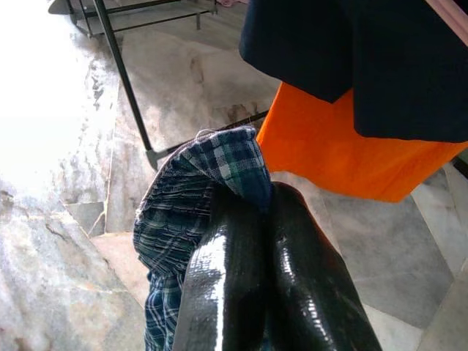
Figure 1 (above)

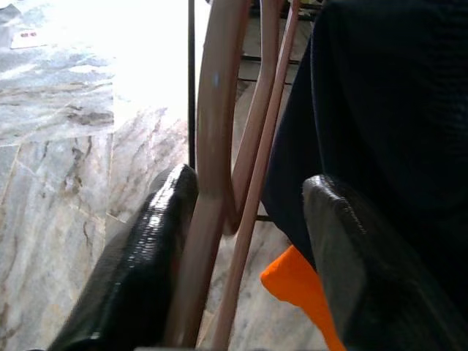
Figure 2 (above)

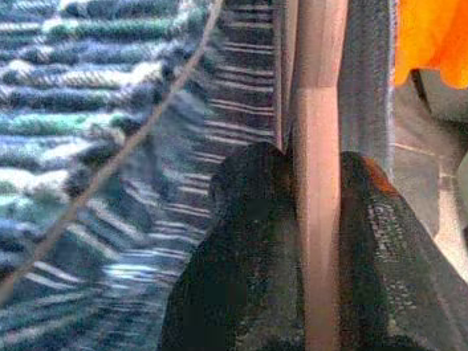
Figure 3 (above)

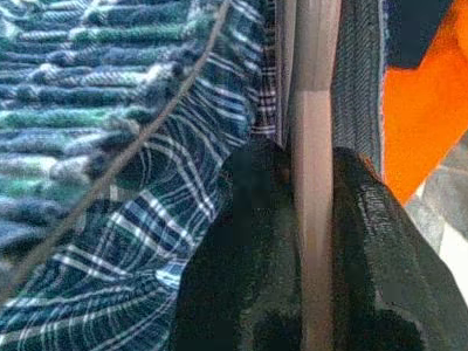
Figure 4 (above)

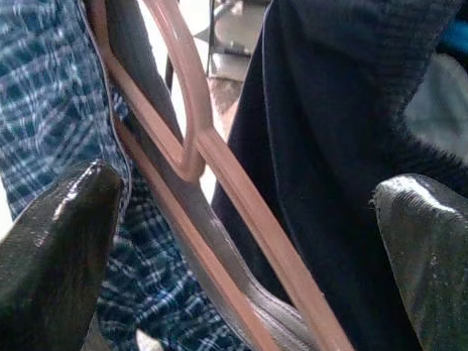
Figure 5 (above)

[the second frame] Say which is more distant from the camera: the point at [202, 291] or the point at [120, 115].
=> the point at [120, 115]
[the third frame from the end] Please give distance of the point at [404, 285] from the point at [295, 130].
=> approx. 1.0 inches
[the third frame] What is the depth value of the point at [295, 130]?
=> approx. 3.0 inches
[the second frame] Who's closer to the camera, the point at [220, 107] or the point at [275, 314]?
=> the point at [220, 107]
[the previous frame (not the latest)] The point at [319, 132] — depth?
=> approx. 2.9 inches
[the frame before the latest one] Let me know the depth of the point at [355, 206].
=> approx. 2.7 inches
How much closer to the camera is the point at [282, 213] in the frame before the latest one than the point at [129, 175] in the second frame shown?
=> 34.3 inches
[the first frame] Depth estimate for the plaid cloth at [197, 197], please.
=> approx. 3.9 inches
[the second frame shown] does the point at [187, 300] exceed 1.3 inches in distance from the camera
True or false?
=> true
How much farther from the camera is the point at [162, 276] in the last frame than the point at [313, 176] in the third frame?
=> 7.8 inches
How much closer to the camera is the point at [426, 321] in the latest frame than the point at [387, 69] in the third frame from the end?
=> 0.9 inches
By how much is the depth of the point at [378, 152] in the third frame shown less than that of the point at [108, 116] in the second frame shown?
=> 37.9 inches
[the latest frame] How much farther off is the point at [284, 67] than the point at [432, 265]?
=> approx. 6.8 inches
